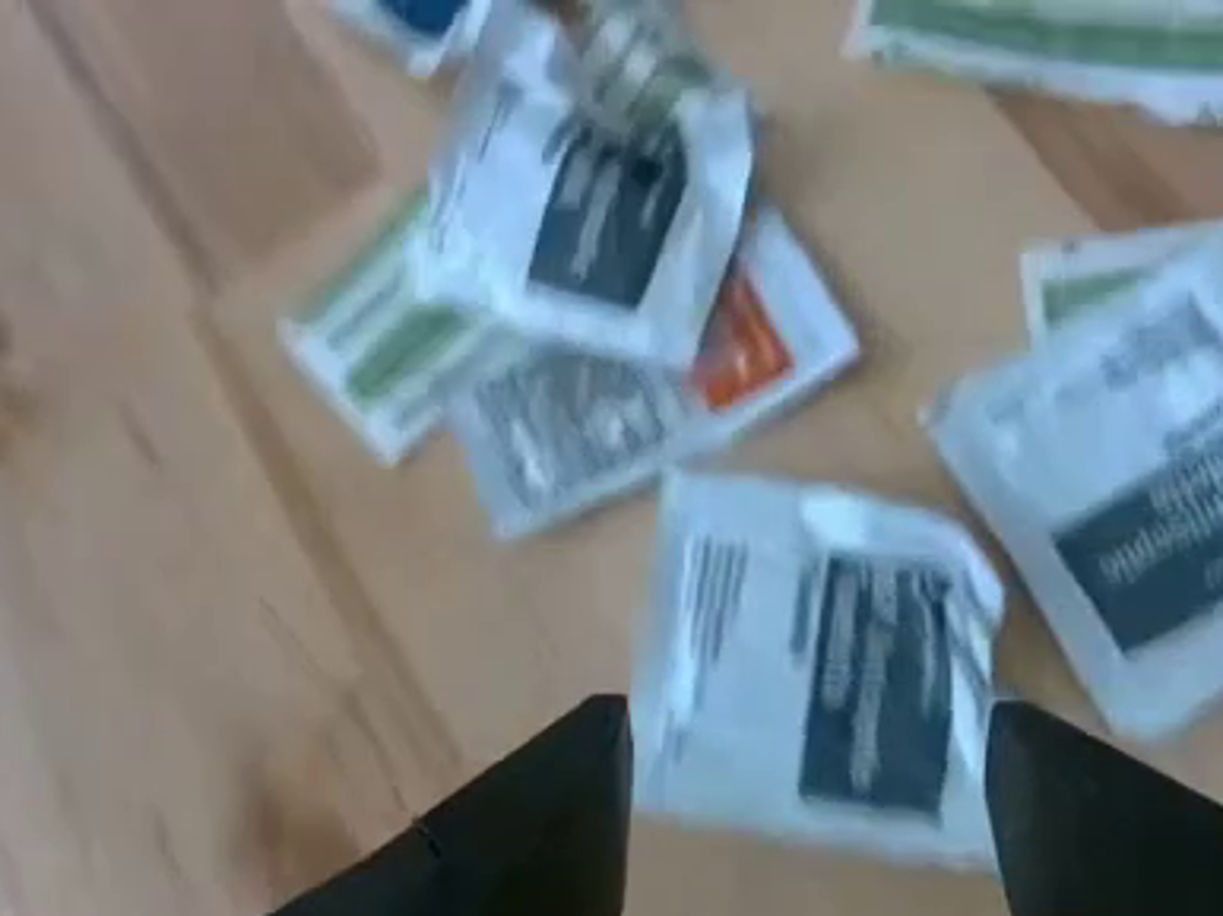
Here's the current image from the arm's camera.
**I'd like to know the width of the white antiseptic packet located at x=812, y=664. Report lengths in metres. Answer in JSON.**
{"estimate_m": 0.051}

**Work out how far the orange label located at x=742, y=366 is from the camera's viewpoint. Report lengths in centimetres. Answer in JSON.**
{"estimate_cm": 15.8}

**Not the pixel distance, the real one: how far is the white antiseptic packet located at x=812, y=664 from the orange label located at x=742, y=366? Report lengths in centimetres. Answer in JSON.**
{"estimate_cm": 4.7}

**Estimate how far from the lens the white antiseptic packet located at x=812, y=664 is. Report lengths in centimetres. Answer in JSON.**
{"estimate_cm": 14.7}

